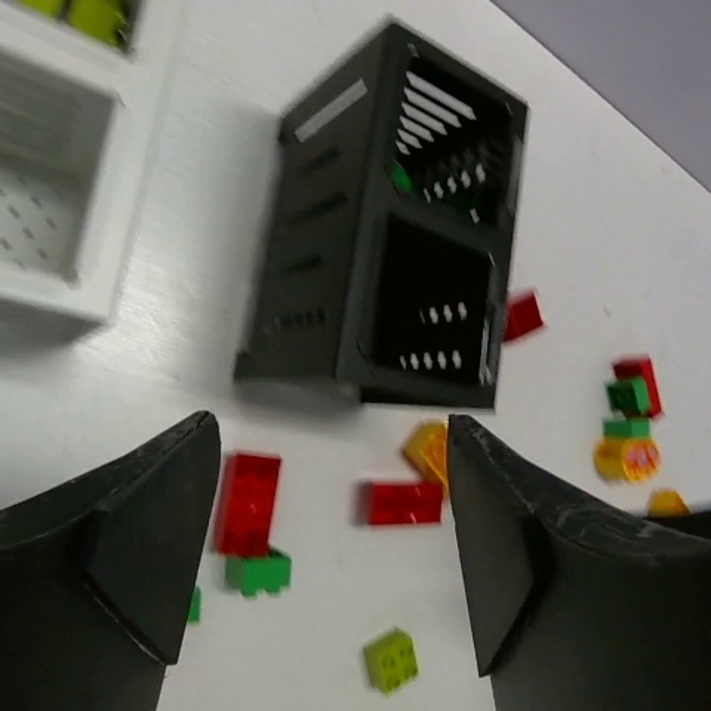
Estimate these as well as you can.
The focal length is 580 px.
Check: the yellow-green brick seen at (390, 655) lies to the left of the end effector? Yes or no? no
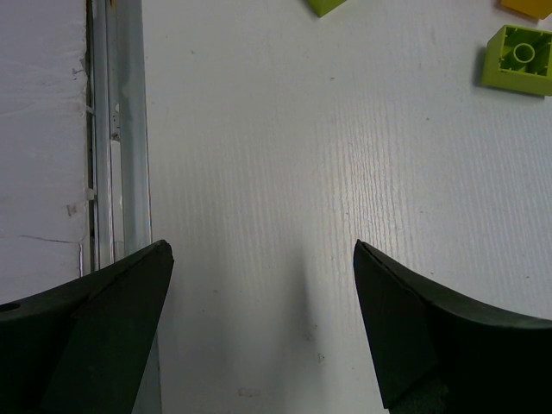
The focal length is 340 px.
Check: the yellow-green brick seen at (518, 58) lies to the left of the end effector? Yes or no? no
